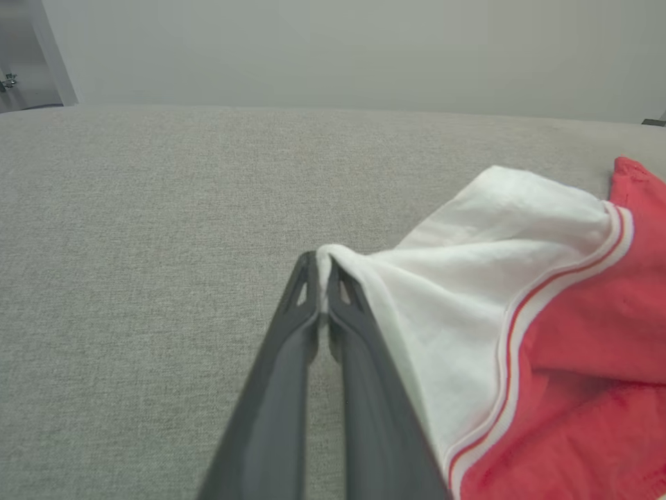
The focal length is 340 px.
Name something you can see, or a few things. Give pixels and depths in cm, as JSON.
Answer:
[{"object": "white sleeve", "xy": [476, 278], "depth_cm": 13.6}]

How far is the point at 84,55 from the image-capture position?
51.5 cm

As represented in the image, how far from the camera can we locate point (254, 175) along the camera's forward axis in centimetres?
27.3

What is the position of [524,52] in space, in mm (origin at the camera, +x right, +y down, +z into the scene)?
(339, -350, 596)

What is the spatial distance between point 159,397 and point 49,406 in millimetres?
50

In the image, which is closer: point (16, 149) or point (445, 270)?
point (445, 270)

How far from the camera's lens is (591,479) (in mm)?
159

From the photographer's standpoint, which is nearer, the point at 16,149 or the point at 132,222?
the point at 132,222

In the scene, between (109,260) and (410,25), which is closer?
(109,260)

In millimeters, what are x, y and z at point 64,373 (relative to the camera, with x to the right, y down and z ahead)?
(-131, 61, 156)

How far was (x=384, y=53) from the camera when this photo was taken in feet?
1.87

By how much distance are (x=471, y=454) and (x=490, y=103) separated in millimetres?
689

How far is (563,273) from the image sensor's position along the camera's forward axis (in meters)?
0.15

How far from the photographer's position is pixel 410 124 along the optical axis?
0.39 metres

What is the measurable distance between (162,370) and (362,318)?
0.13 m

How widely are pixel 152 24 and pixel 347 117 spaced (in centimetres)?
38.0

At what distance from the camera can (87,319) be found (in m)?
0.17

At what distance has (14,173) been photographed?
24.9 centimetres
